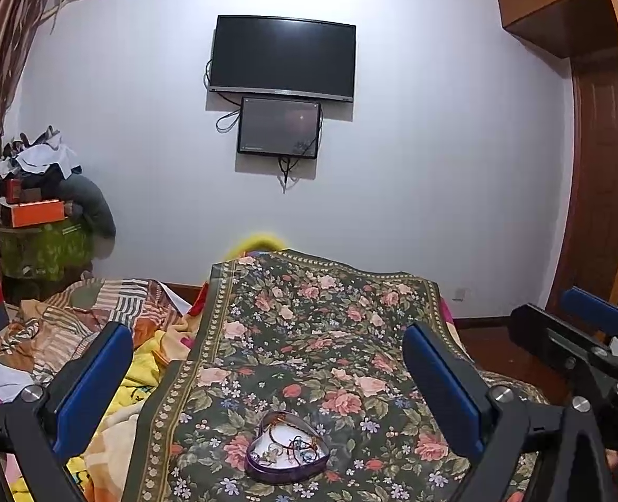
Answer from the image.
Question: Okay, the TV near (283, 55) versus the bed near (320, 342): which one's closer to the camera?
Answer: bed

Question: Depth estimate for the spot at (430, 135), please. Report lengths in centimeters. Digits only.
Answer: 165.8

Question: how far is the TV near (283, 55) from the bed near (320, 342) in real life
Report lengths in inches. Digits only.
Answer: 54.3

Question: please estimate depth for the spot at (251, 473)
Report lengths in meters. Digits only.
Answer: 0.314

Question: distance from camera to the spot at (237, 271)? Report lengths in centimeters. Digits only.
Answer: 88.4

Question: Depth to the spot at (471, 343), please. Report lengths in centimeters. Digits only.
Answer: 185.6

